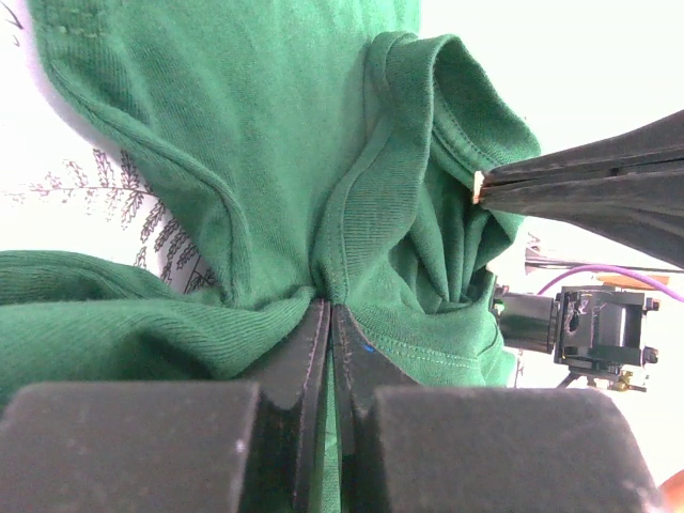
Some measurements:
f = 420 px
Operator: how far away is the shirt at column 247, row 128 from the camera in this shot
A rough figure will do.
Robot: 5 inches
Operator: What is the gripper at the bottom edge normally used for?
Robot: It is used for grasping and holding objects.
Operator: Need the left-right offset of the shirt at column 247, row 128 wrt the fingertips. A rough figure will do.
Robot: left 1 inch
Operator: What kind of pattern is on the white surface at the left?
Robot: Leaves
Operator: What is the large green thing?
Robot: It is a piece of fabric, likely a garment.
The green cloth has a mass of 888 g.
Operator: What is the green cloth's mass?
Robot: 888 g
